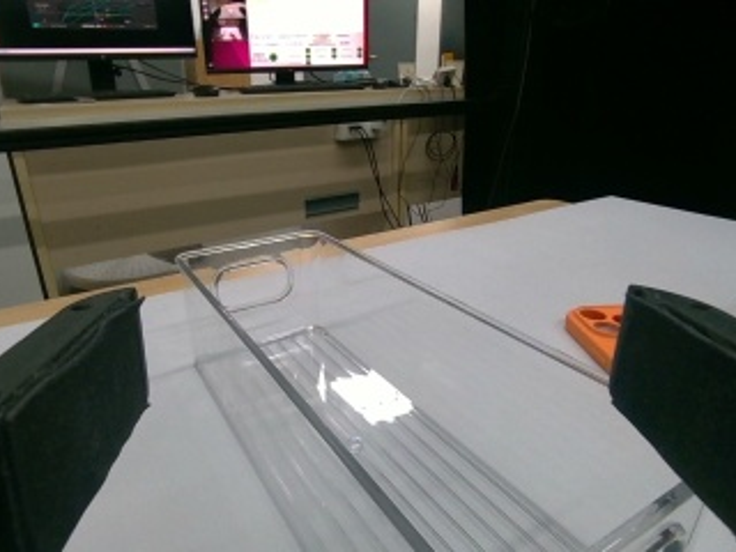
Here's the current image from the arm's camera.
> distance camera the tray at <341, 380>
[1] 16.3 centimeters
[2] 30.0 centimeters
[2]
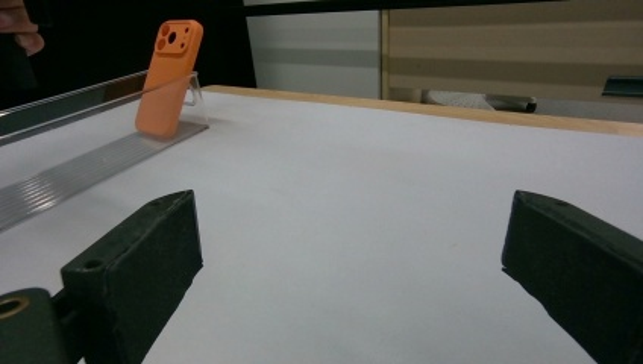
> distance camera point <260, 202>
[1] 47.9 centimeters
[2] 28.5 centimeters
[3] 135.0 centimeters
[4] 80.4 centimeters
[2]
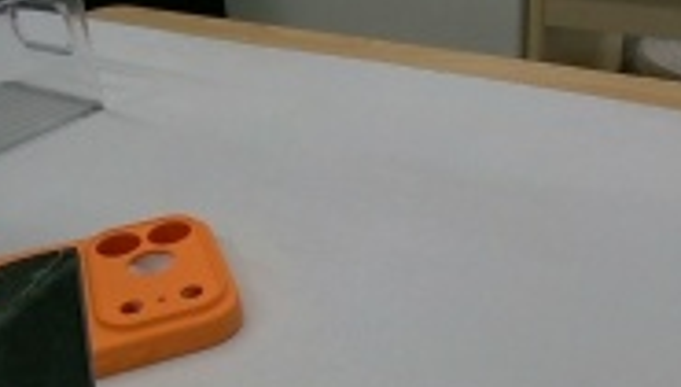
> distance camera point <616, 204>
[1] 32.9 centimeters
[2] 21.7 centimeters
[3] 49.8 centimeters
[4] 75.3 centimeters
[1]
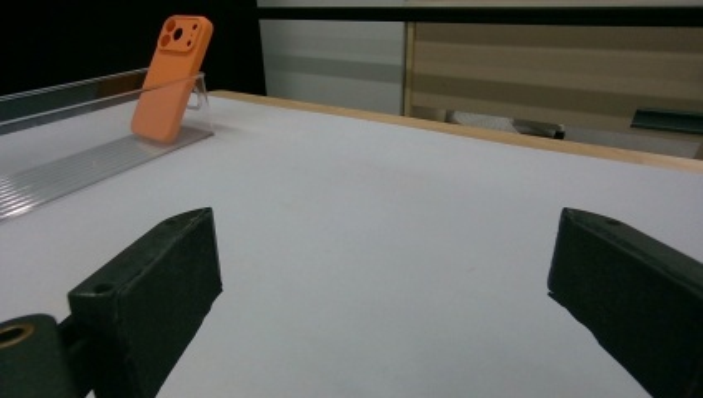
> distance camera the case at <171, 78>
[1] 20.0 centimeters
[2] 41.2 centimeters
[2]
